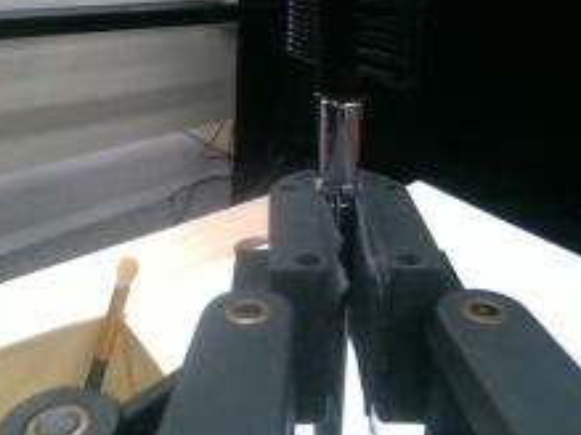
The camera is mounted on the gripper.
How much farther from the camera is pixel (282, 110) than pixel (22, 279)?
It's 1074 millimetres farther away.

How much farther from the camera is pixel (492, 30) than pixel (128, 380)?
It's 1007 millimetres farther away.

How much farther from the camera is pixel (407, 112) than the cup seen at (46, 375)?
It's 1286 millimetres farther away.

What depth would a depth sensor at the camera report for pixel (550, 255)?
That's 593 millimetres.

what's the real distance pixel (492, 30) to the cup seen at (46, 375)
Roughly 1278 millimetres.

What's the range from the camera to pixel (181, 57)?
The depth is 1764 millimetres.

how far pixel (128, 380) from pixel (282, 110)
It comes to 1339 millimetres.

